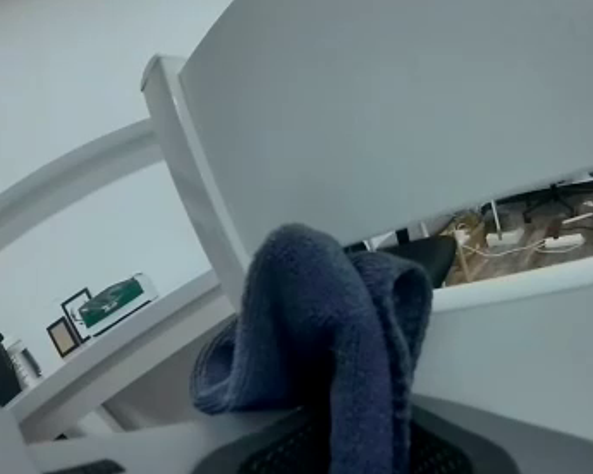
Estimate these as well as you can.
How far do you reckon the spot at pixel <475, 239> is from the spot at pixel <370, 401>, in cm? Around 193.1 centimetres, point to point.
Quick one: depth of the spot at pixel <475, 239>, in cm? Around 154.0 centimetres.
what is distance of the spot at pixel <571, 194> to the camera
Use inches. I'd say 55.3 inches.
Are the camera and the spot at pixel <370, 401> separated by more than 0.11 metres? No
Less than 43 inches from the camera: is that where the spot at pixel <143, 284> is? Yes
